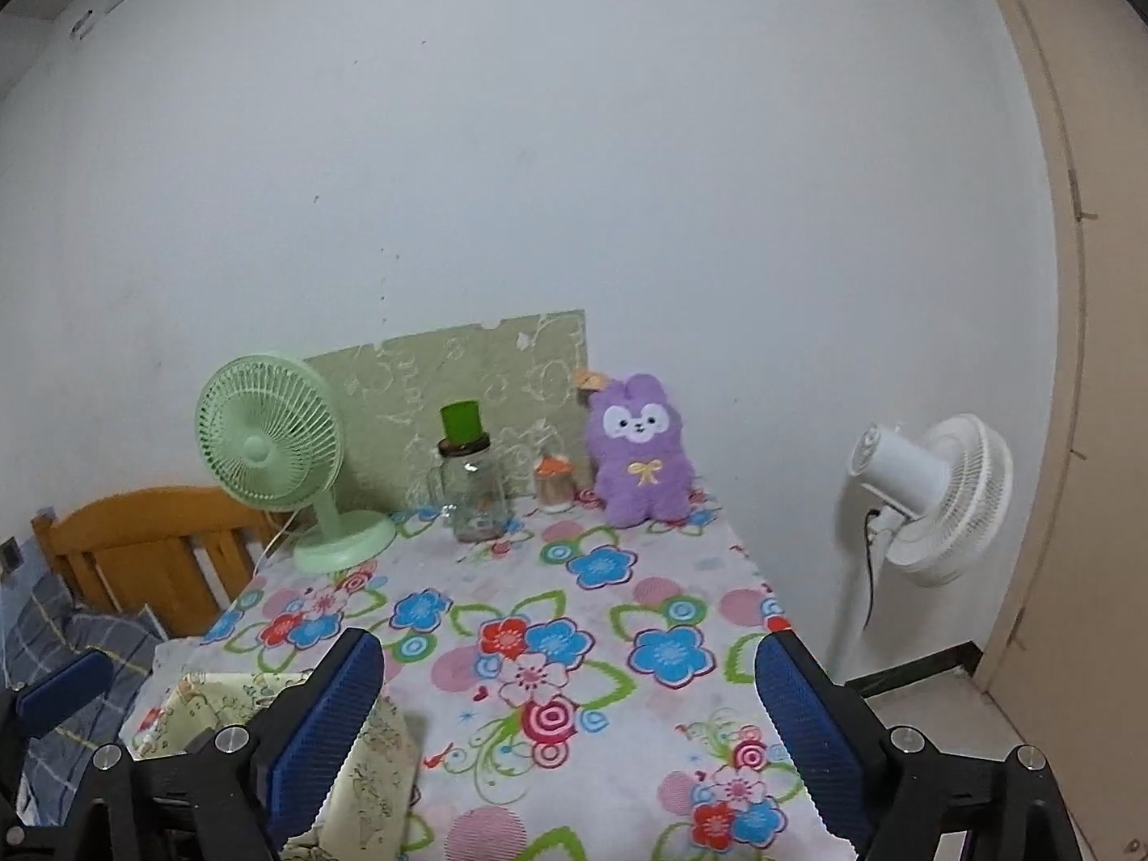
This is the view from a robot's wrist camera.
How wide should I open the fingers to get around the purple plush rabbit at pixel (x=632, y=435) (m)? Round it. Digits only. 0.12
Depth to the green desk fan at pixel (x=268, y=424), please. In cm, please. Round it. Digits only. 52
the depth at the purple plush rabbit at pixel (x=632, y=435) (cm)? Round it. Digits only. 67
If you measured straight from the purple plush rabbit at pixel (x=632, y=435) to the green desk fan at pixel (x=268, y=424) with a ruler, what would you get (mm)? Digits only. 475
